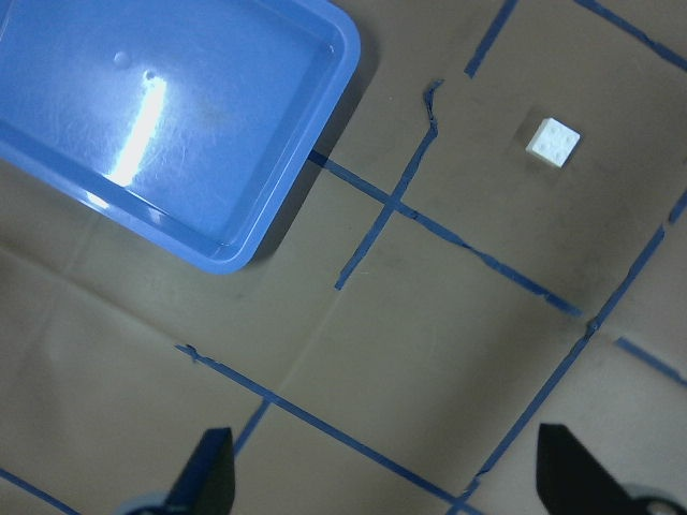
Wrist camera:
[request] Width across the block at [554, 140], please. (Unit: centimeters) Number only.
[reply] 3.6
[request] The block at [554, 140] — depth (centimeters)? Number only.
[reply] 44.6
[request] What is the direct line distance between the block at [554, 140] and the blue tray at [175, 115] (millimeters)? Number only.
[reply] 351
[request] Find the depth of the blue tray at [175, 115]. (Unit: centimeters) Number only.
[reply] 47.5
